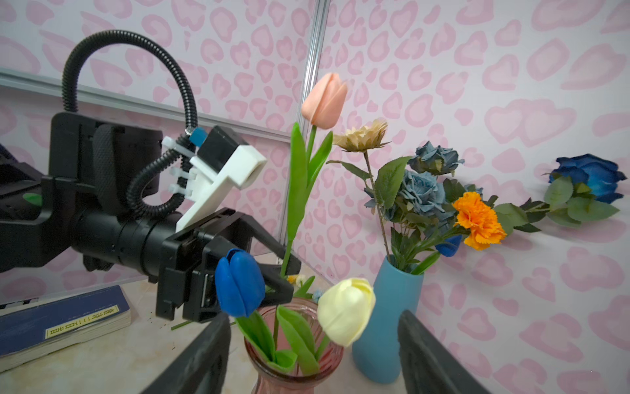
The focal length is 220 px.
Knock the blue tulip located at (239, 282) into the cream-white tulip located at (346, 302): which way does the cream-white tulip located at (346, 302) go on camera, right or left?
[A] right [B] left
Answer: [A] right
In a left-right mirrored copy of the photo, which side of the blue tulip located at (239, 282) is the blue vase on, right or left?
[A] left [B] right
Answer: [A] left
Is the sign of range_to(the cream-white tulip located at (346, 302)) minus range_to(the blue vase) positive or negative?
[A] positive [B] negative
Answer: [B] negative
